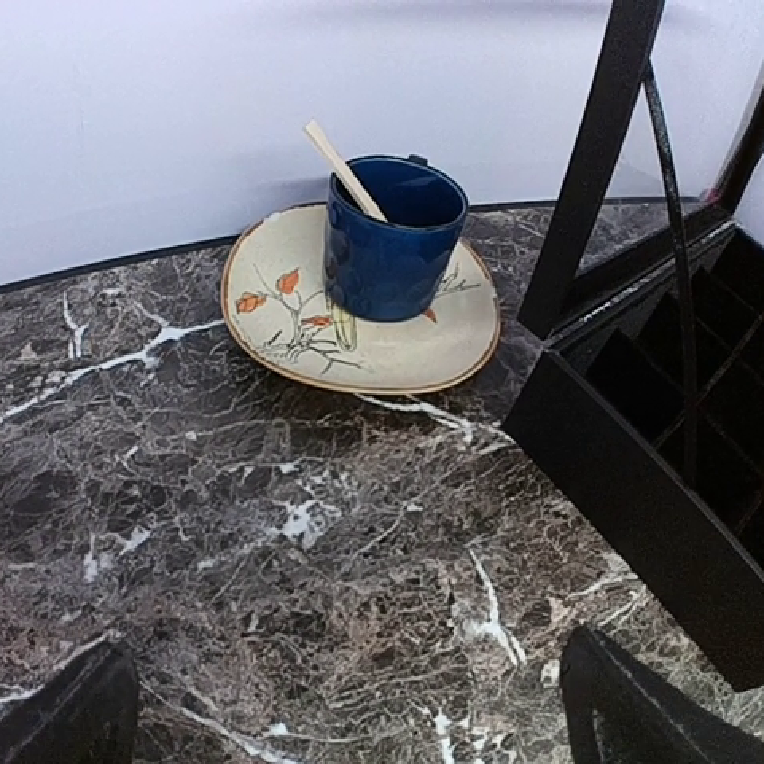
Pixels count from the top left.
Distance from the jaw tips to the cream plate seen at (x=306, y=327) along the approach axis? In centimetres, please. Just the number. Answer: 29.0
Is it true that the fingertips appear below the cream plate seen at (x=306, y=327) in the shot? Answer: yes
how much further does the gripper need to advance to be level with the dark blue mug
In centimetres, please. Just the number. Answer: 25.6
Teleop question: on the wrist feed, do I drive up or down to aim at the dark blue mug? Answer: up
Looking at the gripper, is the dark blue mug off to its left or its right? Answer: right
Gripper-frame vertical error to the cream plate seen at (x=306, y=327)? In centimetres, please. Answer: down: 2.9
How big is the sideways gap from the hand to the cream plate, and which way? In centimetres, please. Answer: left: 2.4
